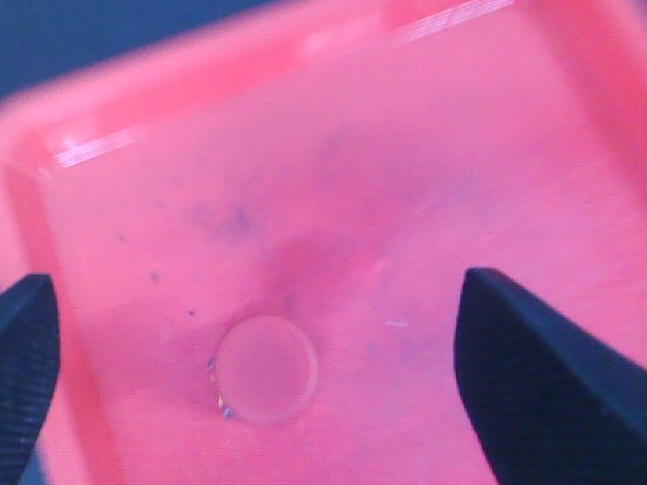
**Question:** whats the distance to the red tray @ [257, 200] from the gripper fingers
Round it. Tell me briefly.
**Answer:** 21cm from the fingertips.

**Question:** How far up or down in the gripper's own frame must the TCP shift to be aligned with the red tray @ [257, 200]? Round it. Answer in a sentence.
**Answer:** It's 7cm down.

